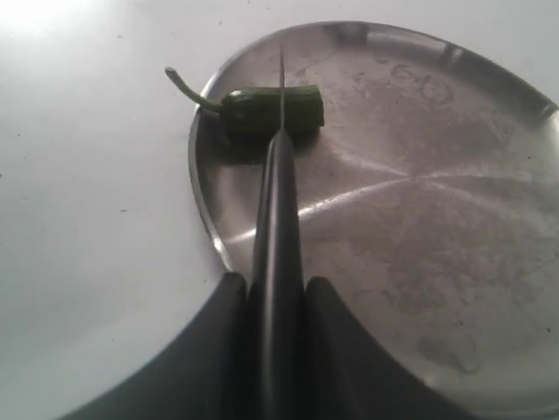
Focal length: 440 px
**How far is pixel [258, 294] from me, looking through this camera? I need it in millimeters.**
109 millimeters.

**Identify the one closer to the camera: pixel [227, 321] or pixel [441, 317].**
Pixel [227, 321].

**Need the closer of pixel [377, 260] and pixel [274, 317] to the camera.**
Pixel [274, 317].

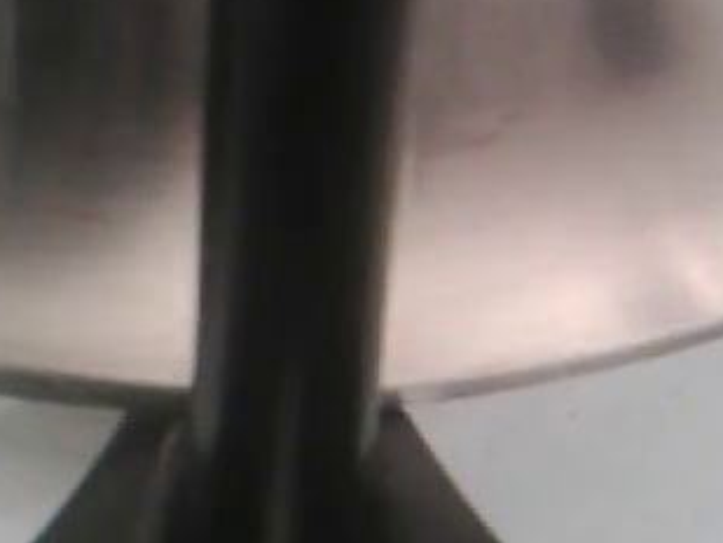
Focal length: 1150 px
**How far is the knife seen at [300, 71] from me, looking through this camera? I need it in millimeters.**
101 millimeters.

**Identify the one closer to the camera: pixel [646, 462] or pixel [347, 221].**
Pixel [347, 221].

**Need the closer of pixel [188, 134] and pixel [548, 490] to the camera.**
Pixel [188, 134].

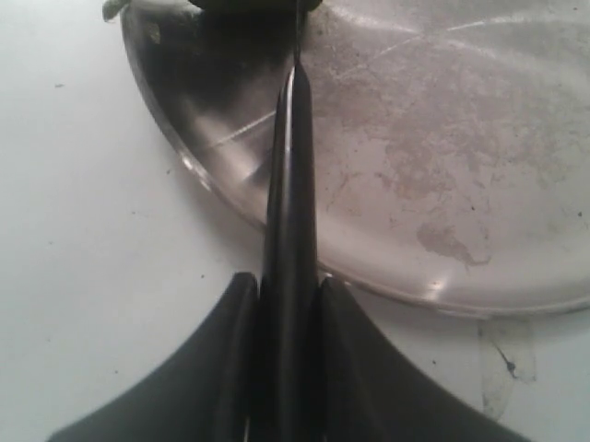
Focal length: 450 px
**How far is pixel [513, 284] from me, looking through this camera? I need it in millimeters.**
167 millimeters.

**Identify the one closer to the camera: pixel [179, 190] or pixel [451, 107].**
Pixel [179, 190].

**Need the closer of pixel [70, 273] and pixel [341, 342] to the camera.**
Pixel [341, 342].

